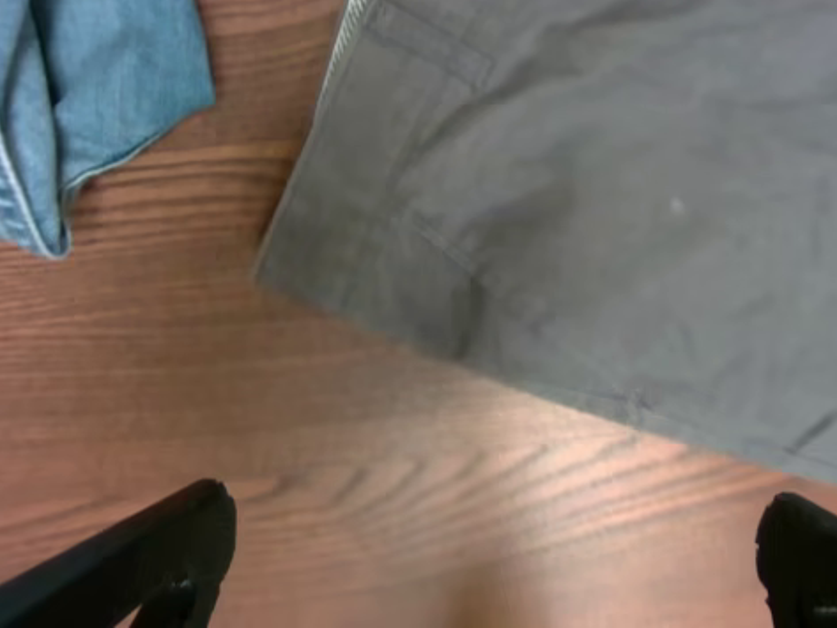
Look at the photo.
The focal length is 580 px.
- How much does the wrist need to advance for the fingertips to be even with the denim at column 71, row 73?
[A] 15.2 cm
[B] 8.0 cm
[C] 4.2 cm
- [A]
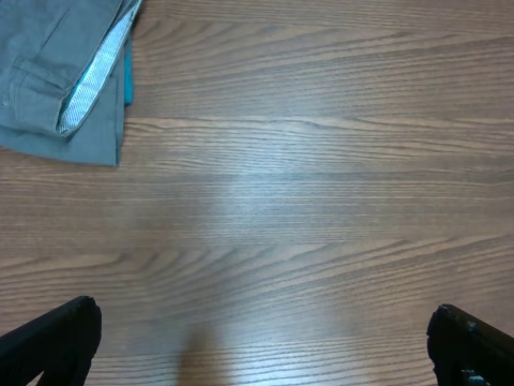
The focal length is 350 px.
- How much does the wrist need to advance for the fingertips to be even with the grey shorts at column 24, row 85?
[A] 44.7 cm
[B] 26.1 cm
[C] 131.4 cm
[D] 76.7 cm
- [B]
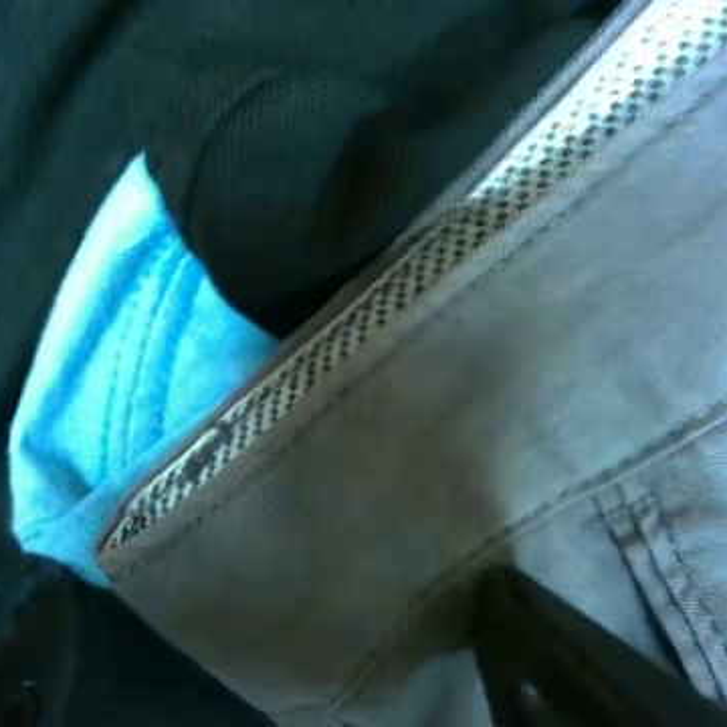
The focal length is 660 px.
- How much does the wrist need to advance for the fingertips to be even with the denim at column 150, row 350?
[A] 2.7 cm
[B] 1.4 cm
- [B]
